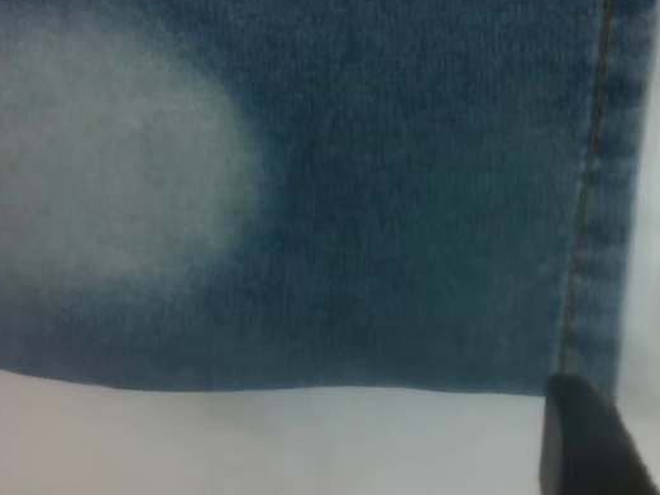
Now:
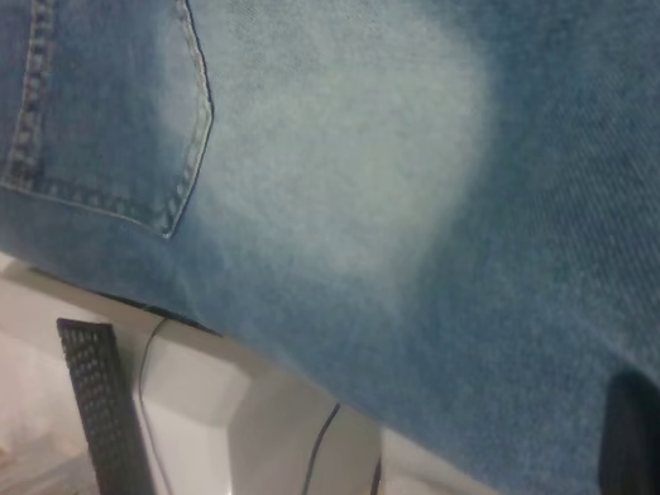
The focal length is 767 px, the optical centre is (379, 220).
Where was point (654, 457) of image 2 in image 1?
on the gripper
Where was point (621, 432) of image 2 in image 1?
on the gripper
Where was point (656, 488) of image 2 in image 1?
on the gripper
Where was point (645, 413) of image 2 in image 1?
on the gripper
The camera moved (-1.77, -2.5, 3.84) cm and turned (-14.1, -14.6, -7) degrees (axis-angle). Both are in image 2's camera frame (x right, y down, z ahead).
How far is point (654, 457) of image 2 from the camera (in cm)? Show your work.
Same point in image 1: it moves with the camera, so can't triangulate
Depth ≈ 9.7 cm
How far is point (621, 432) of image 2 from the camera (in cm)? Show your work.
Same point in image 1: it moves with the camera, so can't triangulate
Depth ≈ 11.4 cm
